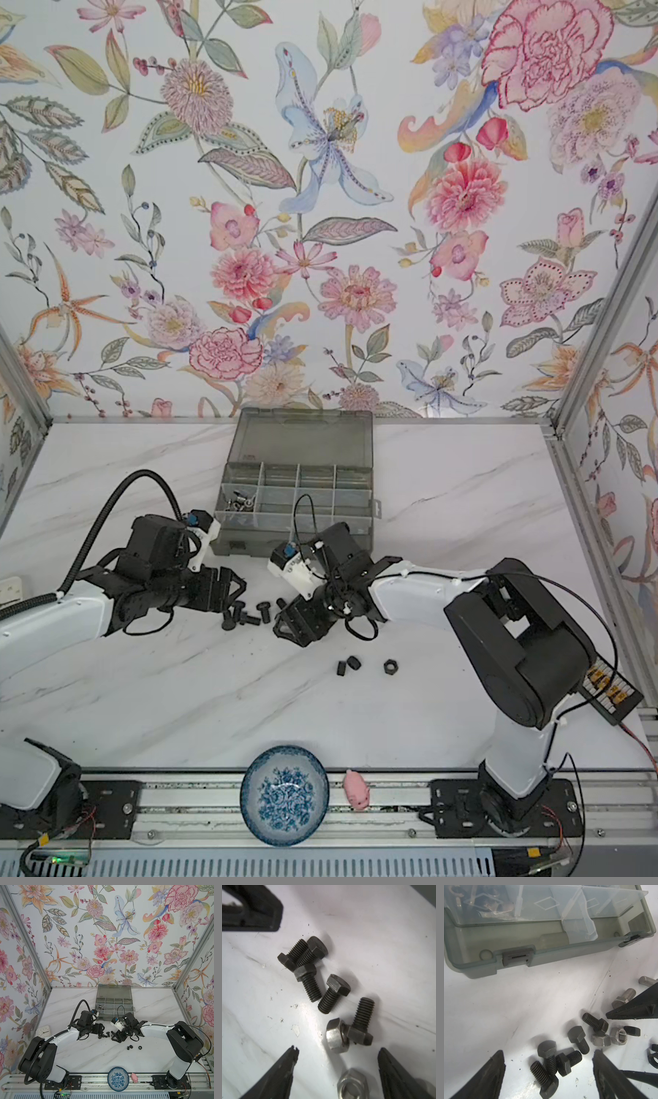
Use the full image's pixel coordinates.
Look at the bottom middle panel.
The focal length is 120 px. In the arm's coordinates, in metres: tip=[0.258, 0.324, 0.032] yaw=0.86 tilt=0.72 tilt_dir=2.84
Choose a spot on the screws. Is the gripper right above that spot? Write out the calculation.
Screws: pixel (311, 985)
Where the gripper would land: (334, 1054)
Error right in the image ~ -0.026 m
Error up in the image ~ 0.054 m
Image right, in the arm's axes = (cos(yaw), sin(yaw)) = (cos(0.86), sin(0.86)) = (0.652, 0.758)
Image up, in the arm's axes = (-sin(yaw), cos(yaw)) = (-0.758, 0.652)
Move = error right * image right + error up * image up = -0.026 * (0.652, 0.758) + 0.054 * (-0.758, 0.652) = (-0.058, 0.016) m
Goal = tip + move = (0.258, 0.324) + (-0.058, 0.016) = (0.200, 0.340) m
Length of the move = sqrt((-0.058)**2 + 0.016**2) = 0.060 m
Lined up (within 0.02 m)? 0.060 >= 0.02, so no
